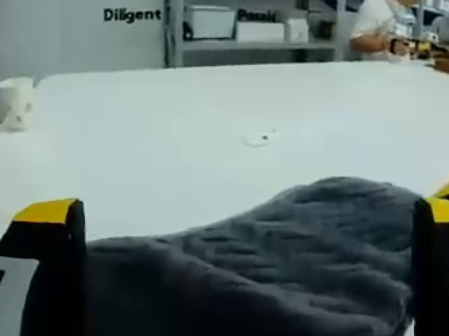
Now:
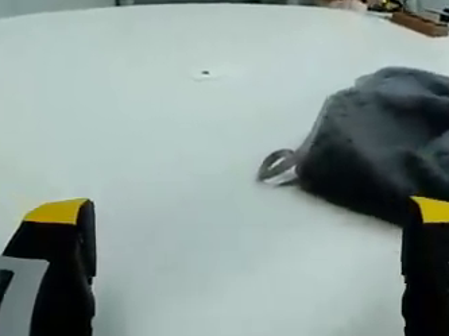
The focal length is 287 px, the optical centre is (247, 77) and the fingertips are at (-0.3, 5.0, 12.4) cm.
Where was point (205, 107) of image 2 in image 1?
[262, 171]
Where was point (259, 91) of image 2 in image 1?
[311, 154]
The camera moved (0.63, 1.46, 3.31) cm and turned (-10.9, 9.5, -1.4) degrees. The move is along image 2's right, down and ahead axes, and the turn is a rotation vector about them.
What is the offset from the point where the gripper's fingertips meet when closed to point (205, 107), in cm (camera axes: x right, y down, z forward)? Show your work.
Same point in image 1: (262, 171)
Lens distortion: small
Without the rotation = (262, 171) rotated by (10.9, -9.5, 1.4) degrees = (213, 113)
Shift in x = 213 - 205 = 8 px, too small to triangulate
Estimated depth ~ 33.0 cm
Right of the camera = (x - centre x) * depth / focal length = (205 - 247) * 33.0 / 287 = -4.8 cm
Down from the camera = (y - centre y) * depth / focal length = (107 - 77) * 33.0 / 287 = 3.4 cm
From the fingertips = (right, down, depth) - fingertips = (-4.8, 3.4, 33.0) - (-0.3, 5.0, 12.4) = (-4.5, -1.6, 20.6) cm
If I closed now, would that point be between the fingertips? no
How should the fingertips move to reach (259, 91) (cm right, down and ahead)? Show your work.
Same point in image 1: (311, 154)
Lens distortion: small
Without the rotation = (311, 154) rotated by (10.9, -9.5, 1.4) degrees = (260, 97)
Shift in y = 97 - 91 = 6 px, too small to triangulate
Estimated depth ~ 38.9 cm
Right of the camera = (x - centre x) * depth / focal length = (259 - 247) * 38.9 / 287 = 1.6 cm
Down from the camera = (y - centre y) * depth / focal length = (91 - 77) * 38.9 / 287 = 1.9 cm
From the fingertips = (right, down, depth) - fingertips = (1.6, 1.9, 38.9) - (-0.3, 5.0, 12.4) = (1.9, -3.1, 26.5) cm
If I closed now, would that point be between the fingertips? no
